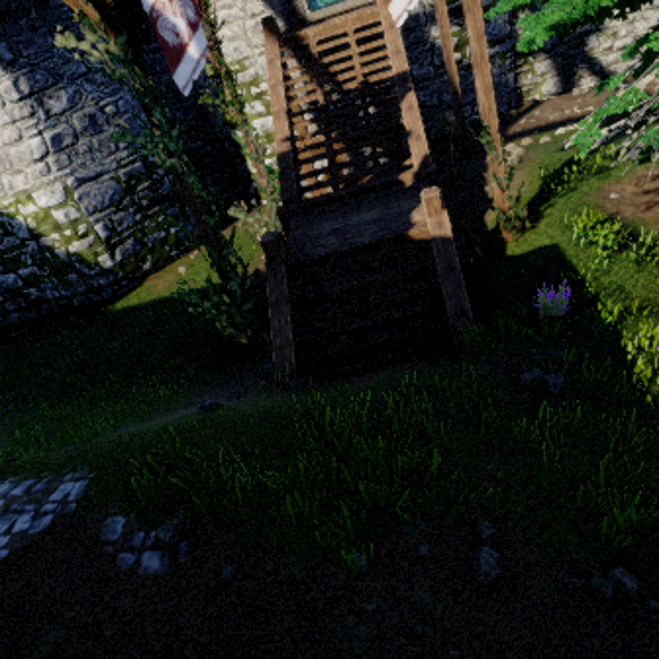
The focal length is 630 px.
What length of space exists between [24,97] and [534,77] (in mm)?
15934

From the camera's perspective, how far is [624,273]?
1084cm

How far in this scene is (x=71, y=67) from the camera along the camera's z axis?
18.2 meters

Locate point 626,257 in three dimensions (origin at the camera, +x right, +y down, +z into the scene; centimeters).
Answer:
(535, -123, 1119)

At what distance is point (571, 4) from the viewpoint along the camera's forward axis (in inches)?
327

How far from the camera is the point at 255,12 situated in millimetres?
19740

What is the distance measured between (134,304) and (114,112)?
556 cm

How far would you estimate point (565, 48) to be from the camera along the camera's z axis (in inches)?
858

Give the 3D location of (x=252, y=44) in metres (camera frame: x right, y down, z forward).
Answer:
(-2.30, -8.58, 20.18)

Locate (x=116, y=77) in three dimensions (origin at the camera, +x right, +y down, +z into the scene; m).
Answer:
(-3.62, -4.25, 11.40)

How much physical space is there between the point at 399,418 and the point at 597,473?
244 centimetres

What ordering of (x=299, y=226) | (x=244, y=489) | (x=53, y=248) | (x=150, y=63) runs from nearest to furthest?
(x=244, y=489), (x=299, y=226), (x=53, y=248), (x=150, y=63)

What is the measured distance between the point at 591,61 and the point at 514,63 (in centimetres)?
263

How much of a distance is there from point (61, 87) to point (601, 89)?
14062 millimetres

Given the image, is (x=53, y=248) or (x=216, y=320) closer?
(x=216, y=320)

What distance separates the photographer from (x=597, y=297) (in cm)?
1041

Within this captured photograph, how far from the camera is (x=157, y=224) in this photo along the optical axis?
20636 millimetres

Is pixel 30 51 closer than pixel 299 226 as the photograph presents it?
No

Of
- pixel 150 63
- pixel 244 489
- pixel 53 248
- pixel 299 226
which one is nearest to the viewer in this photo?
pixel 244 489

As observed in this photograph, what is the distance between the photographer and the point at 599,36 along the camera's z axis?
70.7 ft

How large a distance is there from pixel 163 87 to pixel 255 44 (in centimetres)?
402

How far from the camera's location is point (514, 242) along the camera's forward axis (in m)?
12.5
